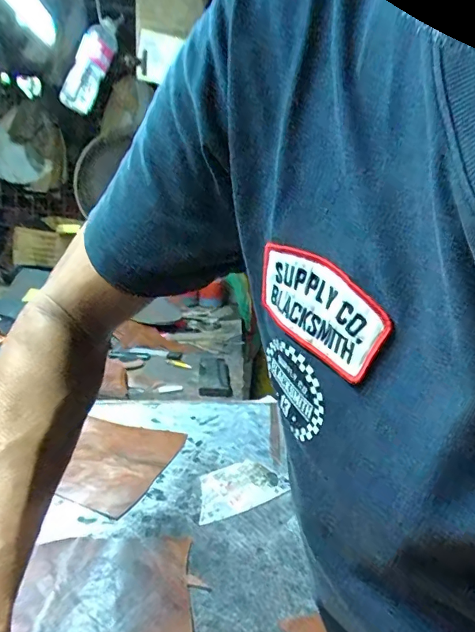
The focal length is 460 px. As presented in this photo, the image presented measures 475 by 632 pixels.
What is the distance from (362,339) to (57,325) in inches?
8.49

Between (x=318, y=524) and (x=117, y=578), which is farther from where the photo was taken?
(x=117, y=578)

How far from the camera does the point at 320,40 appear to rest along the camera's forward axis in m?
0.21

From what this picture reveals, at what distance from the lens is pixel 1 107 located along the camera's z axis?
1823 mm

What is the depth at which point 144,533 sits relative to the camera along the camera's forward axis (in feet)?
1.50

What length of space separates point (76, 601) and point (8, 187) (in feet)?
5.32

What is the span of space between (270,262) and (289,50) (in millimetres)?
102

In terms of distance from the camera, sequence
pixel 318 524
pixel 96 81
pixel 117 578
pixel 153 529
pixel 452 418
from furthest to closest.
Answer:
pixel 96 81
pixel 153 529
pixel 117 578
pixel 318 524
pixel 452 418

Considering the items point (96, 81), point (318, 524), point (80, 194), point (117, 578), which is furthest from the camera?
point (80, 194)

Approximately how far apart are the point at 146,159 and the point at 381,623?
0.29 meters

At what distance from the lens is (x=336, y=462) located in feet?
0.77

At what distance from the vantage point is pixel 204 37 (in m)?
0.25

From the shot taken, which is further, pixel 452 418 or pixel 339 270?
pixel 339 270

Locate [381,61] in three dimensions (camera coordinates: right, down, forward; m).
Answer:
(0.059, -0.104, 0.188)

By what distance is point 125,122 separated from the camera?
4.673ft

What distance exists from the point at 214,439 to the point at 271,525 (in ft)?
0.54

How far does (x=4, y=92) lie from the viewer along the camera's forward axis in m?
1.85

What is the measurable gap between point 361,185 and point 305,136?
42mm

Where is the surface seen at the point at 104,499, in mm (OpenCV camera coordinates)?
(-145, 200, 502)

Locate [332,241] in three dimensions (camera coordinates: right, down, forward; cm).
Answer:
(4.4, -3.5, 21.4)

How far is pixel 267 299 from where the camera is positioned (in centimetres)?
25.3

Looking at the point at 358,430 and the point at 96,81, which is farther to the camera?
the point at 96,81

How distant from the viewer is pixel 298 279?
0.23 metres
